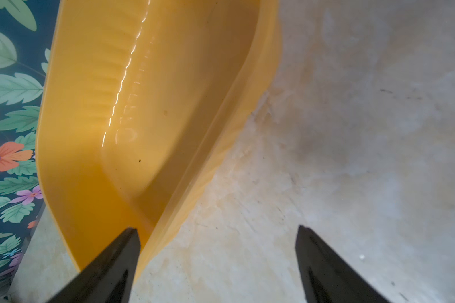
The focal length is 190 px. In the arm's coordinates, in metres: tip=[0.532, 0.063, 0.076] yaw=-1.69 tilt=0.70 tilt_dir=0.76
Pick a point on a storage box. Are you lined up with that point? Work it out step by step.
Storage box: at (95, 111)
Spot straight below the gripper: (254, 198)
Gap right in the image ≈ -0.170 m
Gap up in the image ≈ 0.064 m
Image right, in the arm's axes = (cos(yaw), sin(yaw)) = (cos(-1.69), sin(-1.69)) = (-0.119, -0.993)
Image up, in the arm's axes = (-sin(yaw), cos(yaw)) = (0.993, -0.119)
Move = gap right × image right + gap up × image up = -0.170 × (-0.119, -0.993) + 0.064 × (0.993, -0.119) = (0.084, 0.161) m
Target = tip + move = (0.532, 0.063) + (0.084, 0.161) = (0.616, 0.224) m
Distance to move = √(0.084² + 0.161²) = 0.182 m
Lined up (within 0.02 m)? 0.182 ≥ 0.02, so no
